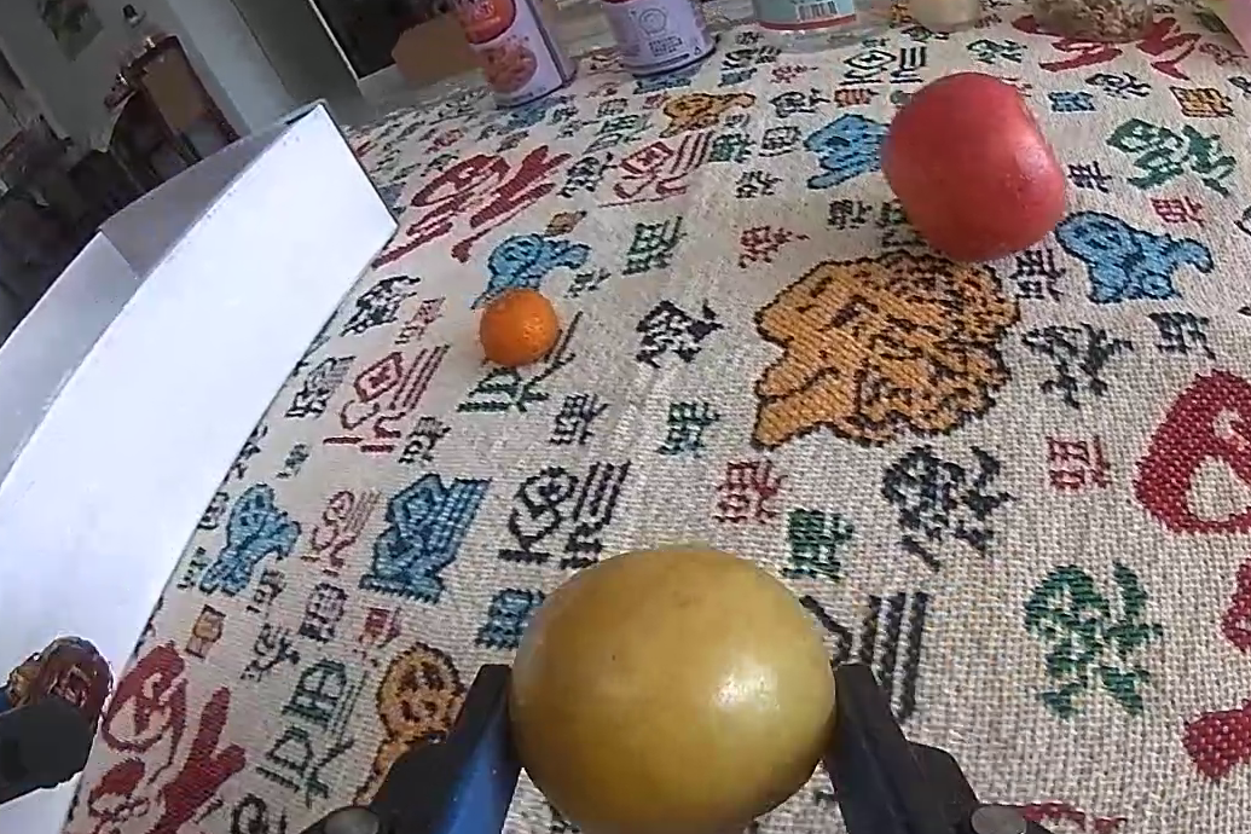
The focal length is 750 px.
### The yellow fruit seen at <669, 683> vs the small orange seen at <521, 323>: which is smaller in real life?
the small orange

### Would a person carrying the patterned cloth seen at <1218, 514> over to the yellow fruit seen at <669, 683> have to move it toward the right or the left side of the photo?
left

### To drag the small orange seen at <521, 323> across to the patterned cloth seen at <1218, 514>, does it go up or down in the image?
down

### In the image, is the small orange seen at <521, 323> down or up with respect to the yellow fruit seen at <669, 683>?
up

### To place the red apple seen at <971, 164> at the small orange seen at <521, 323>, which direction across the image would it travel, left or right?
left

